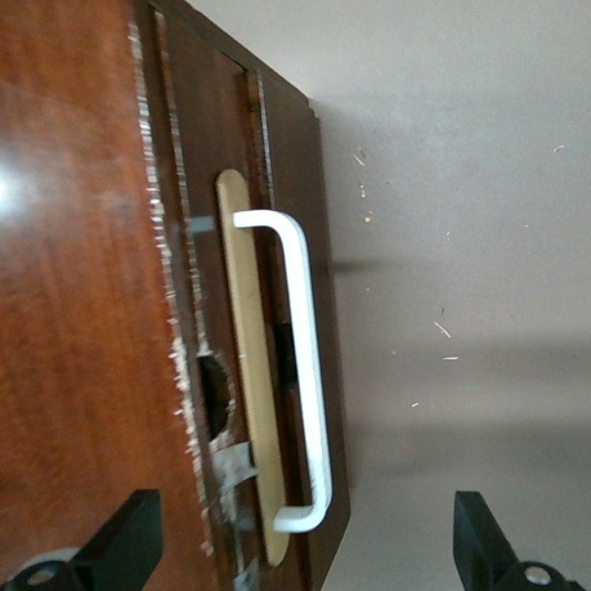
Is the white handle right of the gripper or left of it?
Left
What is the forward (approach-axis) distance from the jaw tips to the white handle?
8.6 centimeters
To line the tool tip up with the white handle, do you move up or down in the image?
Down
